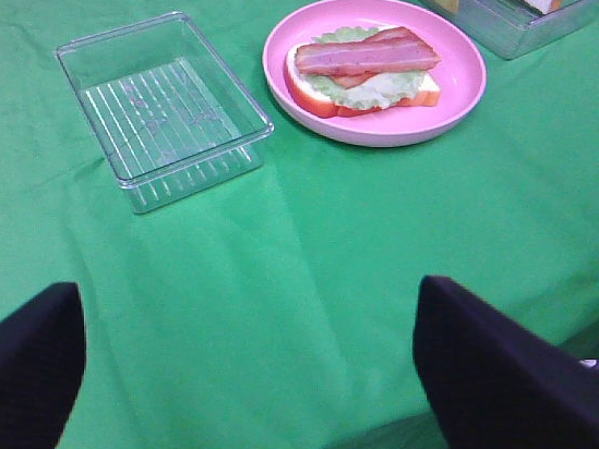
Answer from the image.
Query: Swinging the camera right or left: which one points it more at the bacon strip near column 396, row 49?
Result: right
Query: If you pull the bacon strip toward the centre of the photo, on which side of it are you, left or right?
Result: left
